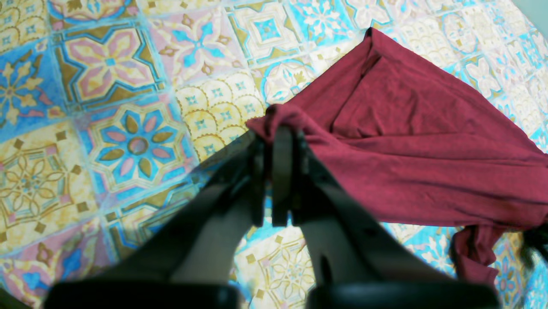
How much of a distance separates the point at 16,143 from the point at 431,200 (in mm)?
443

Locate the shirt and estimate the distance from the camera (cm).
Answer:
[407, 142], 30.7 cm

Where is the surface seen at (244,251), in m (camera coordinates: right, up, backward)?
(-0.033, -0.093, -0.228)

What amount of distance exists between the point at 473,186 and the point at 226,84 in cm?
35.0

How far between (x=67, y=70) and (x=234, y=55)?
0.167 metres

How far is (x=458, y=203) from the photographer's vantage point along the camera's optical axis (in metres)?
0.307

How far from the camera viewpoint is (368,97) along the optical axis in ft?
1.024

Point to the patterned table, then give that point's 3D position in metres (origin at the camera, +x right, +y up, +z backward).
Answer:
[129, 129], at (-0.146, 0.027, -0.226)

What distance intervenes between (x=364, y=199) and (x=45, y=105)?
333 mm

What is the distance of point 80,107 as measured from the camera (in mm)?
219

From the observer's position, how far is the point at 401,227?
286mm

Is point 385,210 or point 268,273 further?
point 385,210

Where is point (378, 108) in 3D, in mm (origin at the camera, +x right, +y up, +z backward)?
(134, 65, -313)

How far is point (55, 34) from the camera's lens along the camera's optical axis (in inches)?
9.03

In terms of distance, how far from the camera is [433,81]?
353mm

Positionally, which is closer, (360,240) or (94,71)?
(360,240)

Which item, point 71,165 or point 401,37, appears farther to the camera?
point 401,37

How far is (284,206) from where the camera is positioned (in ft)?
0.327

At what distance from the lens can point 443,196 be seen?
11.93 inches
